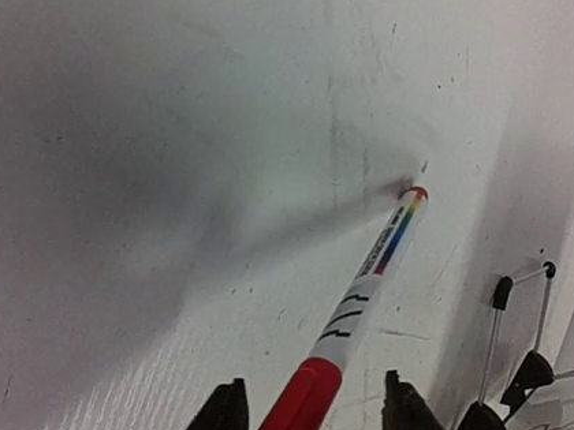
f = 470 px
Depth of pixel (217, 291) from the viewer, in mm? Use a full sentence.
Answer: Measured from the camera, pixel (217, 291) is 126 mm away.
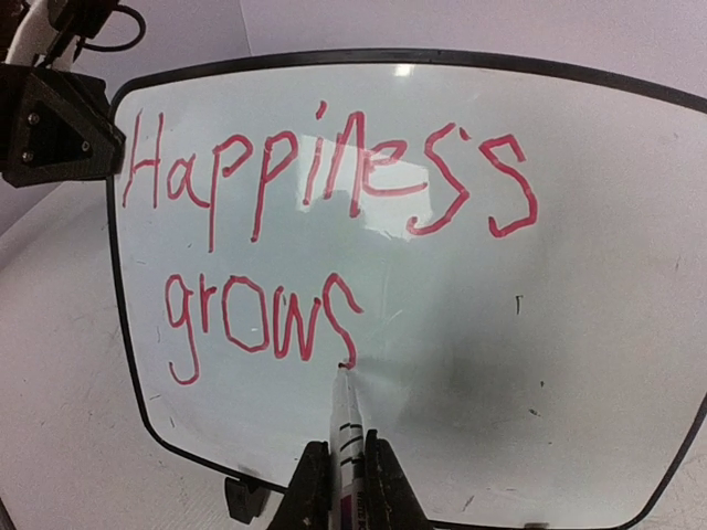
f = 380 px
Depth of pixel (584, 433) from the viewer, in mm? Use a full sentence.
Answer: Measured from the camera, pixel (584, 433) is 126 mm away.
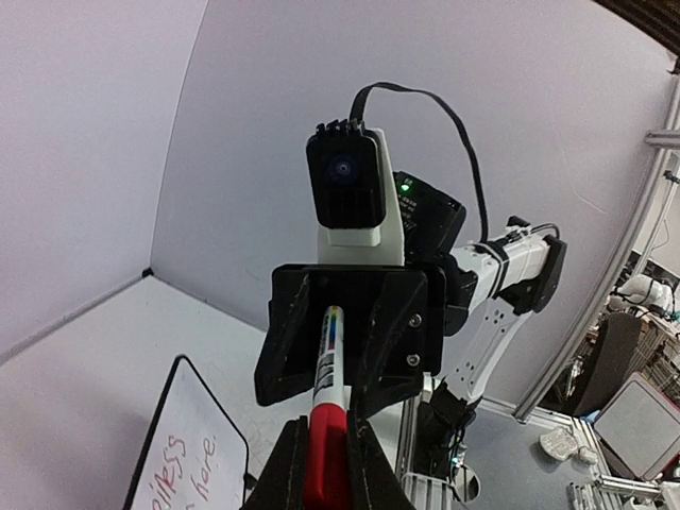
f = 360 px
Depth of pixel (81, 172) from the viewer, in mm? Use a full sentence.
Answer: Measured from the camera, pixel (81, 172) is 566 mm away.
